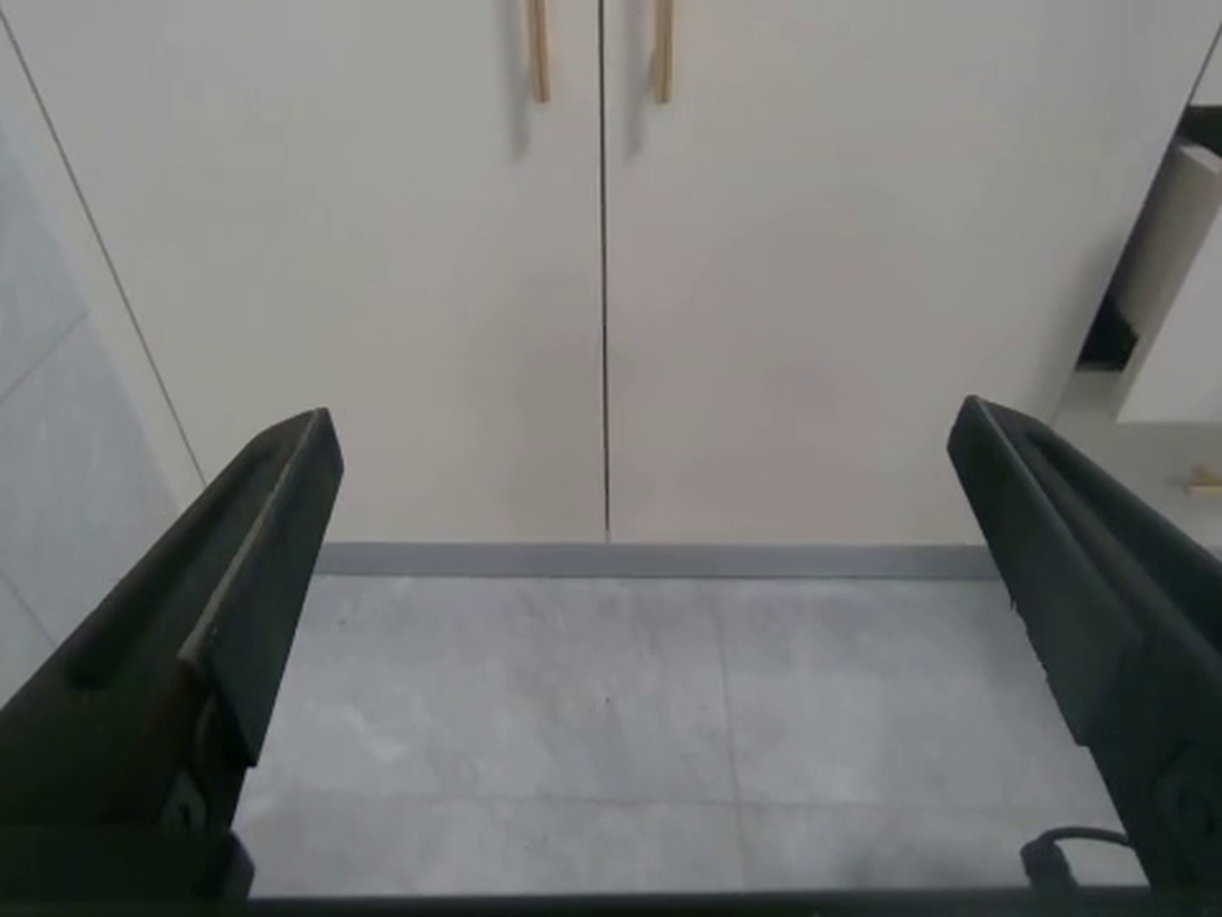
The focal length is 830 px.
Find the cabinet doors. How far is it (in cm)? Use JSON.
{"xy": [591, 255], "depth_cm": 66.2}
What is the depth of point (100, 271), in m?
0.67
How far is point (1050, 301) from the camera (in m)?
0.69
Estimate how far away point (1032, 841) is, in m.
0.76
